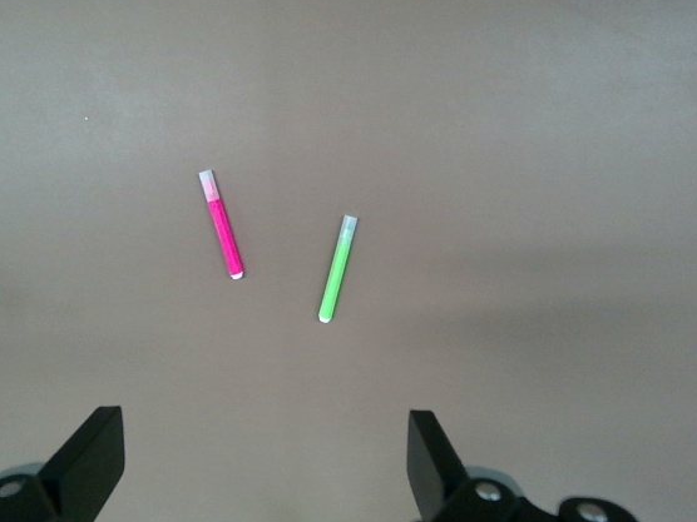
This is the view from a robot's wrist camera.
**To drag a cursor across this photo from the green pen seen at 347,225 to the pink pen seen at 208,184, which way would you move the mouse, right or left? Format: JSON**
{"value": "left"}

**On which side should I place a label so it sits over the pink pen seen at 208,184, right or left? Format: JSON**
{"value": "left"}

